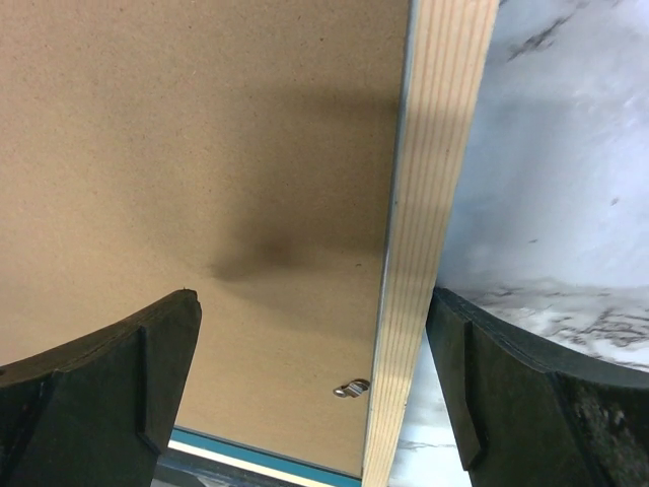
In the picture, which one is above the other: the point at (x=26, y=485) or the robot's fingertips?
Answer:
the robot's fingertips
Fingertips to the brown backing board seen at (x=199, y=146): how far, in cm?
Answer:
approx 6.6 centimetres
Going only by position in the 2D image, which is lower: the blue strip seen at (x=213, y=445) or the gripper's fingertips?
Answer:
the blue strip seen at (x=213, y=445)
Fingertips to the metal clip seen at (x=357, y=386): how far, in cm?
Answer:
approx 6.6 centimetres
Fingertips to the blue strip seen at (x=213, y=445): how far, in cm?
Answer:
approx 19.2 centimetres
